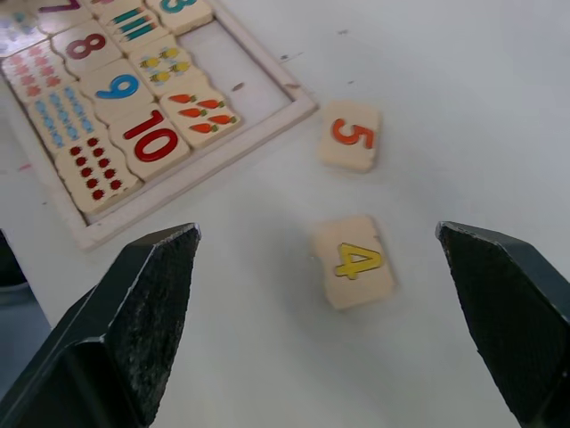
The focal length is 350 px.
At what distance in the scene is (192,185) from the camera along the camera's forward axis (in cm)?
16.1

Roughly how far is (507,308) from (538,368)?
0.01m

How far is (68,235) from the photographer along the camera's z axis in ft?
0.49

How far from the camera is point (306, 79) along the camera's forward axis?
0.19 m

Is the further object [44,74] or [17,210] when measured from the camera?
[44,74]

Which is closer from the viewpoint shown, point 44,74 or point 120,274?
point 120,274

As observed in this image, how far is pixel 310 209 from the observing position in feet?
0.52

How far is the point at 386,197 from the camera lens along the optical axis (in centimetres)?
16.0

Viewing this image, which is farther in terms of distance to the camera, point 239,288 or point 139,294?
point 239,288

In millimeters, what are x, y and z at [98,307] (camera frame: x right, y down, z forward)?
(-32, 16, 59)

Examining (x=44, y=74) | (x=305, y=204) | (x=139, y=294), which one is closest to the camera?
(x=139, y=294)

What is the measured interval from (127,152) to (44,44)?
0.09 m

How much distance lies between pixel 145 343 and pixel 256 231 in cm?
9.0

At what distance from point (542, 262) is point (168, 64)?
0.18 meters

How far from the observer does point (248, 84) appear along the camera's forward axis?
0.18 metres

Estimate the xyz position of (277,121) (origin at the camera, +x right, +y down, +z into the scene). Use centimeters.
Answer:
(-0.4, -4.7, 17.4)

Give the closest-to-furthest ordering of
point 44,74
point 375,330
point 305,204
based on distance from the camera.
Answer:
1. point 375,330
2. point 305,204
3. point 44,74

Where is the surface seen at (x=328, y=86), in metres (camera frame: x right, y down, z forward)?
(0.023, -0.068, 0.184)

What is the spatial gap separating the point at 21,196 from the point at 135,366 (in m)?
0.14

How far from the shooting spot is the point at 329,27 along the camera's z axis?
20.1 cm

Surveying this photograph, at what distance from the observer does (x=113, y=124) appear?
0.17 metres

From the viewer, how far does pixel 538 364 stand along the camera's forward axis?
2.51 inches

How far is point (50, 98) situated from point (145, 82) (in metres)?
0.05
